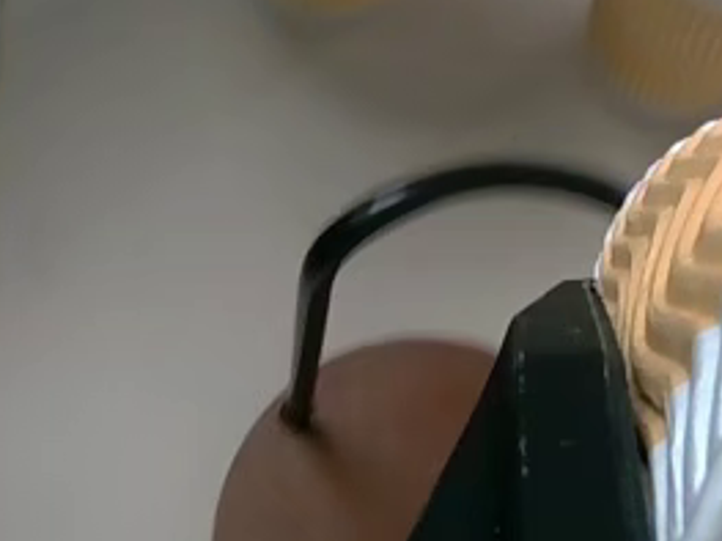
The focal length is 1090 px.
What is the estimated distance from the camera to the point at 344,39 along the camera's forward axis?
13.77 inches

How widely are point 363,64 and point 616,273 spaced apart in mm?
263

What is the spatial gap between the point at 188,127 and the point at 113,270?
5.0 cm

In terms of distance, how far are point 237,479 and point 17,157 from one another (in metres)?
0.112

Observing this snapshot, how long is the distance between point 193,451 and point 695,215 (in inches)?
9.09

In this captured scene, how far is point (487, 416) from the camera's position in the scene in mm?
77

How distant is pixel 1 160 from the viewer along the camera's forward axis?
0.318 meters

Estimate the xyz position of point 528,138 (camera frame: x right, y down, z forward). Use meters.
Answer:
(0.054, -0.043, 0.346)

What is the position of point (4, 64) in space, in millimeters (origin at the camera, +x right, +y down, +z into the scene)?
(-104, -61, 331)

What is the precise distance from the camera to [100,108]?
0.329m

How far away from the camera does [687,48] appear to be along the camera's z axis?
1.000ft

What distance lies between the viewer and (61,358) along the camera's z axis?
0.982 ft

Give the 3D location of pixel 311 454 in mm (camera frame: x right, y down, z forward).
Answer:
(-12, 47, 291)

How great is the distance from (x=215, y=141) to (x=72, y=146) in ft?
0.132

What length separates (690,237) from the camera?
0.077m

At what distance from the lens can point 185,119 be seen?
13.08 inches

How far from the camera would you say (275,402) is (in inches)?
11.65
